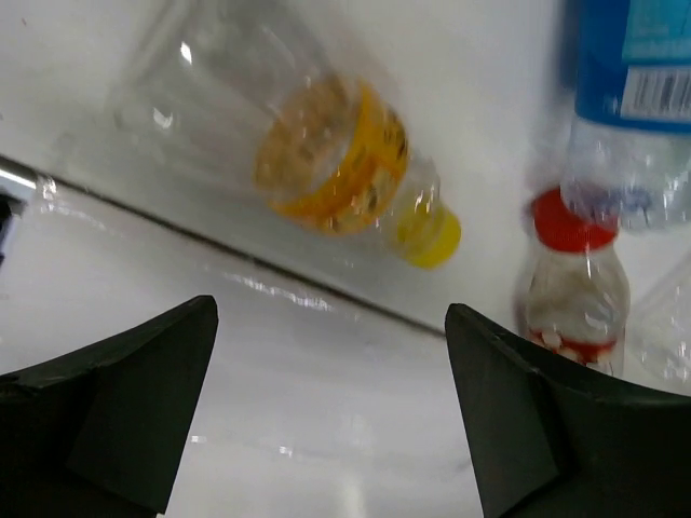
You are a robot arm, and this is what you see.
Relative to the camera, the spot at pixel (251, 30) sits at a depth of 0.153 m.
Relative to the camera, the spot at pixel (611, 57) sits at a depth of 0.151 m.
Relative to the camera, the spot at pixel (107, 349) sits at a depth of 0.096 m.
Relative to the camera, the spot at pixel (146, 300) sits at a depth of 0.208 m.
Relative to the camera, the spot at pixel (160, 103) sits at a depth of 0.159 m.
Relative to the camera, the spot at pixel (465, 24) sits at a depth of 0.170 m.
